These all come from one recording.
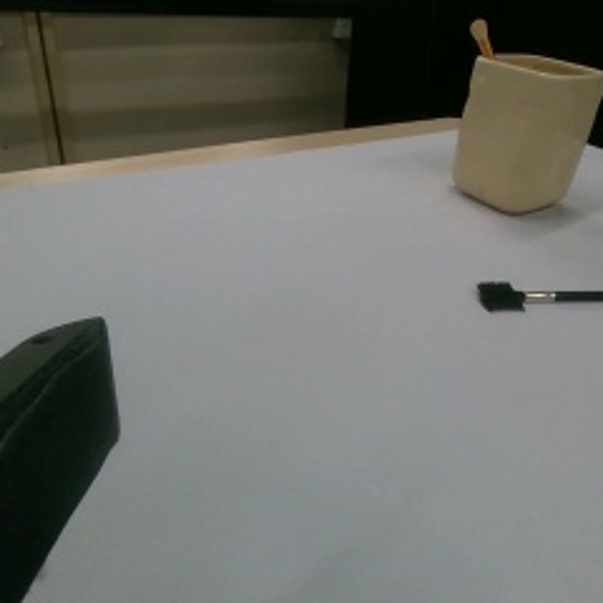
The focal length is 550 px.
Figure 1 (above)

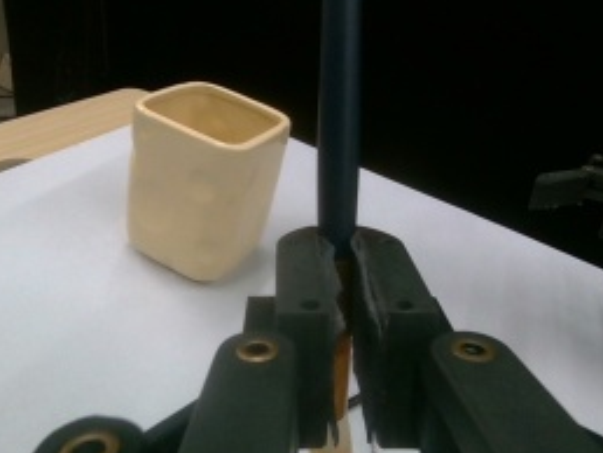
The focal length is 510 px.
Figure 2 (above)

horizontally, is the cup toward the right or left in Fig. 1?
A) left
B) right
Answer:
B)
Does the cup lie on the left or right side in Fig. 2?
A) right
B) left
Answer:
B)
